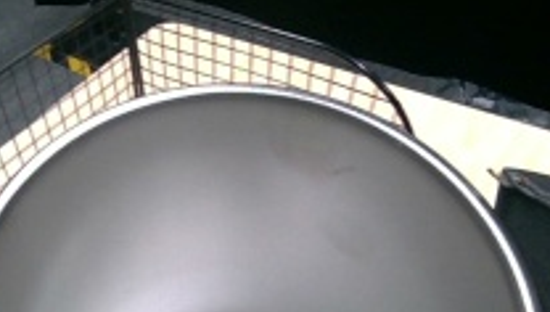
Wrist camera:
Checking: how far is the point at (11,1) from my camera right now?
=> 1995mm
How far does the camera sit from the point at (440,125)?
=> 527mm
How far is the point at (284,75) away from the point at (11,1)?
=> 1778mm
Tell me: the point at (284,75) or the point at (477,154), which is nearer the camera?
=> the point at (477,154)
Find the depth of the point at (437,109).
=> 545mm
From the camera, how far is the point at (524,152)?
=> 507mm
